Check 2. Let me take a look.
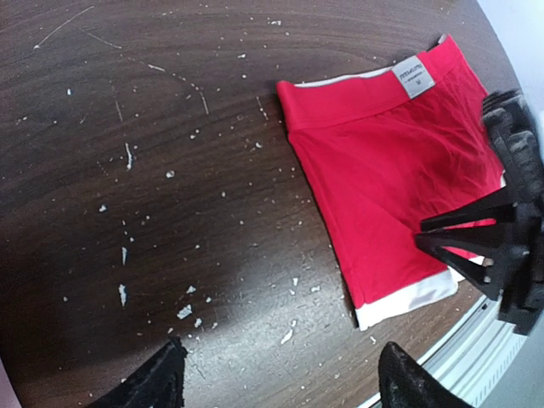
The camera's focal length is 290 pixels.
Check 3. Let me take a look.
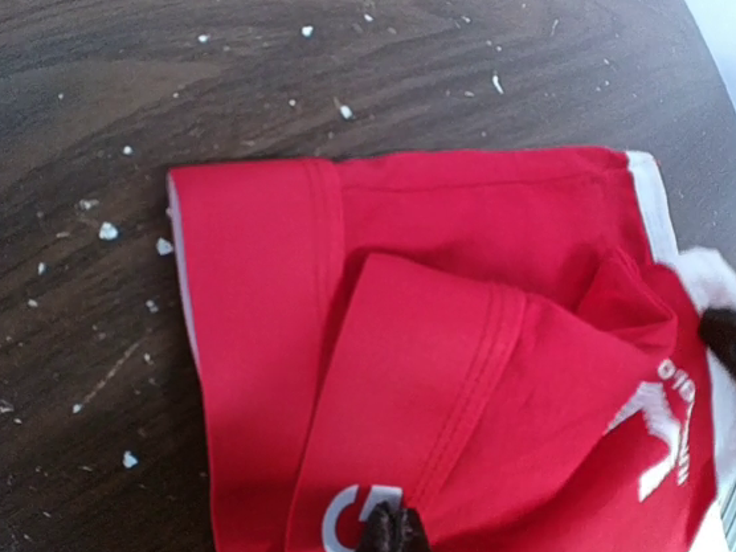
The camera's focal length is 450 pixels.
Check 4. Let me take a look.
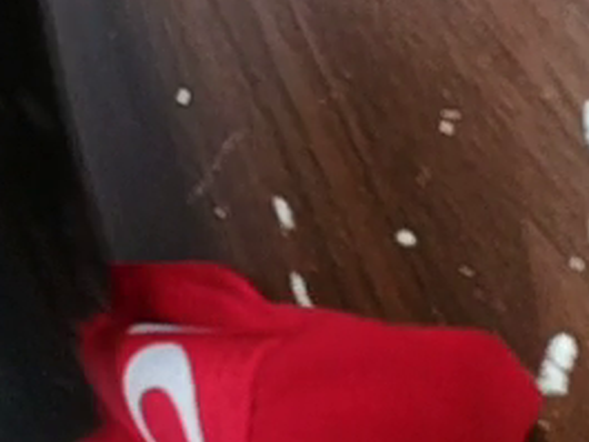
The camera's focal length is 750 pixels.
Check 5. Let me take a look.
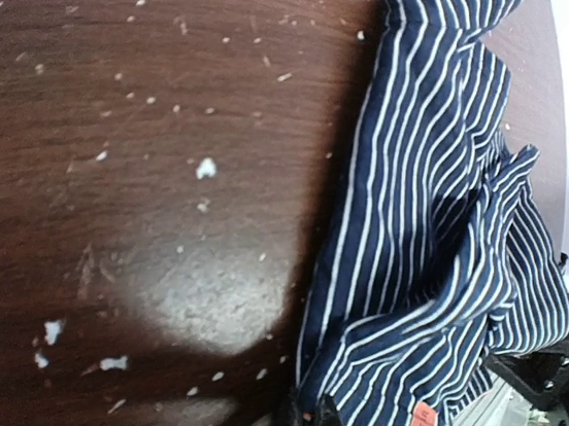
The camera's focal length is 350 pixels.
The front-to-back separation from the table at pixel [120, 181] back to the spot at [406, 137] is 4.1 cm.
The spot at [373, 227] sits 10.1 cm from the camera.
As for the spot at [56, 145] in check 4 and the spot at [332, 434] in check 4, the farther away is the spot at [56, 145] in check 4.
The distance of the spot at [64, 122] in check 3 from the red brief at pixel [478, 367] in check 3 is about 10.1 cm.
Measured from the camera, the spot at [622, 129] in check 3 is 17.6 cm away.
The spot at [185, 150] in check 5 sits 7.5 cm from the camera.
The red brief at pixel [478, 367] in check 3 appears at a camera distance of 8.7 cm.
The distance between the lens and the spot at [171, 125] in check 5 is 7.3 cm.
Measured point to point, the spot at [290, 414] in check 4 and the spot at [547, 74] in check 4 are 6.2 cm apart.
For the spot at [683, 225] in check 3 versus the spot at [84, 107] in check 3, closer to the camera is the spot at [84, 107] in check 3.
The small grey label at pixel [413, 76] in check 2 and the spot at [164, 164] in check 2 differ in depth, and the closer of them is the spot at [164, 164] in check 2.
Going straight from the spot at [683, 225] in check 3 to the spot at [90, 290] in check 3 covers 25.4 cm.
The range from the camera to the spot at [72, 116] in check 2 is 13.7 cm.
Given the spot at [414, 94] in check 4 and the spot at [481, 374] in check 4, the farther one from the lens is the spot at [414, 94] in check 4.
